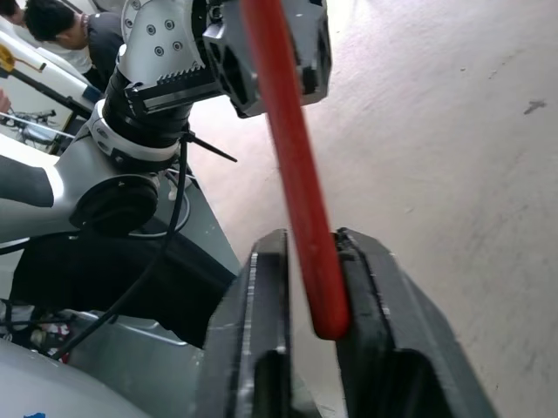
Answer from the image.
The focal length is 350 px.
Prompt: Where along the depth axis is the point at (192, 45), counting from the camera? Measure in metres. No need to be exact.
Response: 0.19 m

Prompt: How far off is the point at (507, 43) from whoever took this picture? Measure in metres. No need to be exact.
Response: 0.19 m

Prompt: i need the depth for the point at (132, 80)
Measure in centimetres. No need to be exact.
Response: 20 cm

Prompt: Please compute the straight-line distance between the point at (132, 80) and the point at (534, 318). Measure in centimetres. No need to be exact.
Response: 23 cm

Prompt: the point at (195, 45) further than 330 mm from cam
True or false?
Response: false

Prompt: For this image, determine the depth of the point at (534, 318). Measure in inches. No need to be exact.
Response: 5 in

